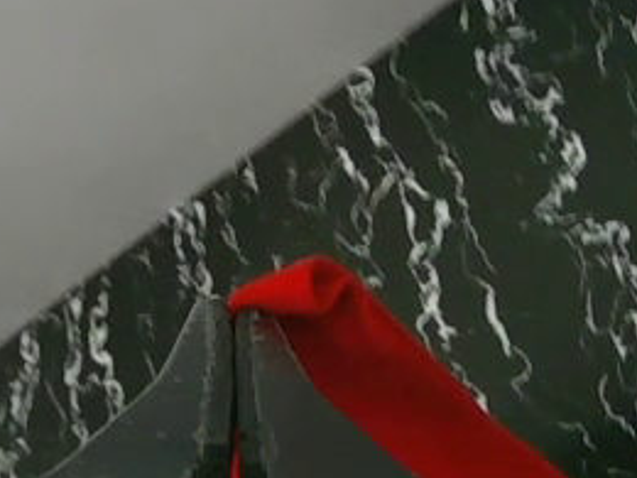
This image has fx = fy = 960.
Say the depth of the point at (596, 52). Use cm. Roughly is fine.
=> 70 cm
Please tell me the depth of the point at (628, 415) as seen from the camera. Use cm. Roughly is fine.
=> 58 cm
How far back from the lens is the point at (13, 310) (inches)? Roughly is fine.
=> 39 in
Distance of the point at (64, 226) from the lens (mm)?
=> 915 mm
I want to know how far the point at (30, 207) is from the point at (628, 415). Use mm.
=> 556 mm
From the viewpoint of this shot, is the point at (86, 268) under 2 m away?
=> yes
